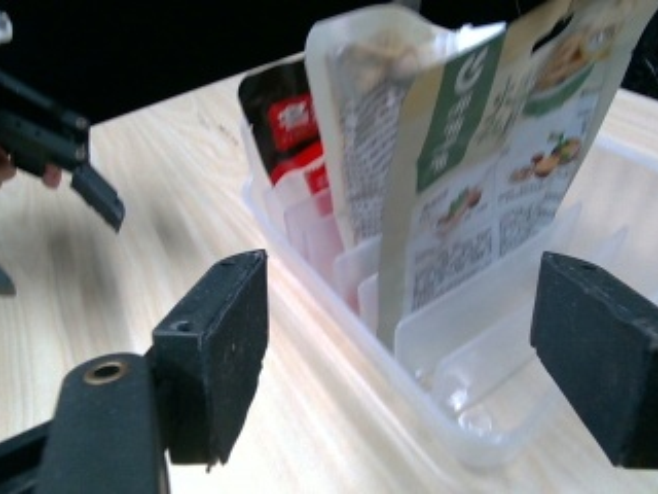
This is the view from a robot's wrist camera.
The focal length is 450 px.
the surface at (161, 252) ↔ the surface at (570, 447) distance (centimetres) ... 29
the surface at (75, 138) vs the surface at (576, 390) closest ... surface at (576, 390)
nearer to lens (the surface at (15, 365) / the surface at (496, 390)) ... surface at (496, 390)
the surface at (66, 169) z-depth (centimetres) ... 29
the surface at (570, 447) depth (centimetres) ... 20
line length the surface at (75, 138) to the surface at (576, 390) (centimetres) ... 31
